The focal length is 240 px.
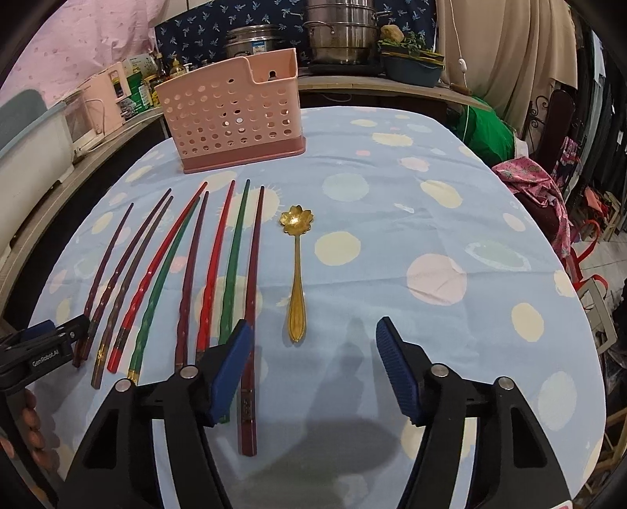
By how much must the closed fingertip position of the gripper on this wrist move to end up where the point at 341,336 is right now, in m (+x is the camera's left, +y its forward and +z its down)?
(-0.015, 0.013, 0.008)

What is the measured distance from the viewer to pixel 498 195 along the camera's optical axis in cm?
22.6

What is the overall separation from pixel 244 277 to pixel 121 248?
6.99 inches

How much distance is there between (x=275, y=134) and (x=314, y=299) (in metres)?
0.229

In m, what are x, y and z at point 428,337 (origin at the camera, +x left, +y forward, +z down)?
(-0.070, 0.134, 0.046)

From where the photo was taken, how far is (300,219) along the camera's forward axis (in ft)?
0.676

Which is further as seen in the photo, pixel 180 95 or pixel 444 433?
pixel 180 95

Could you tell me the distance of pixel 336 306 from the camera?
0.509 feet

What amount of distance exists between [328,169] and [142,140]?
67.9 centimetres

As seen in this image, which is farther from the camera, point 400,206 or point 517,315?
point 400,206

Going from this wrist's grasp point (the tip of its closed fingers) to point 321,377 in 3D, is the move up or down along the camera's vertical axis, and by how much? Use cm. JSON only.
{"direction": "down", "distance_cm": 2.8}

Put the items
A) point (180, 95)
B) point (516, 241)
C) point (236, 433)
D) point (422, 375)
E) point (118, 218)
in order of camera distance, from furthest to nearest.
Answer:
point (118, 218), point (180, 95), point (516, 241), point (236, 433), point (422, 375)

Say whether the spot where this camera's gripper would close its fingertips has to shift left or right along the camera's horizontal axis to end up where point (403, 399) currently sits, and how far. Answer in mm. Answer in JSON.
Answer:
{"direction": "right", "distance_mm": 31}

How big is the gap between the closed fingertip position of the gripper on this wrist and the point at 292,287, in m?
0.045

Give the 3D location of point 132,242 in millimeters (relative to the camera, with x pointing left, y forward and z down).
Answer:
(206, 217, -24)

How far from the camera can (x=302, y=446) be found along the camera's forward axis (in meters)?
0.102

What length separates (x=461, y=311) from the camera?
0.142 meters

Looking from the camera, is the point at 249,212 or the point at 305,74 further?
the point at 305,74

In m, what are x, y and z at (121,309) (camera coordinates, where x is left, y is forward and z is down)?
(0.172, 0.163, 0.041)

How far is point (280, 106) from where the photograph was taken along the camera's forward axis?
0.246 m

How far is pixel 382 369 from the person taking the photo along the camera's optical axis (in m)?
0.126

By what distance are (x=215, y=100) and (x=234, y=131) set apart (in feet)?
0.167

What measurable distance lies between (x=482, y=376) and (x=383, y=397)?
6.7 cm

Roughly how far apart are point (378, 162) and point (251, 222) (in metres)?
0.165

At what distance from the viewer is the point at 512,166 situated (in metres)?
0.674

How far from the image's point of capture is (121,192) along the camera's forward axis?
30.8 centimetres

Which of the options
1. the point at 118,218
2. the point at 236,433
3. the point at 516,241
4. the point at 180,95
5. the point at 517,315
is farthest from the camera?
the point at 118,218
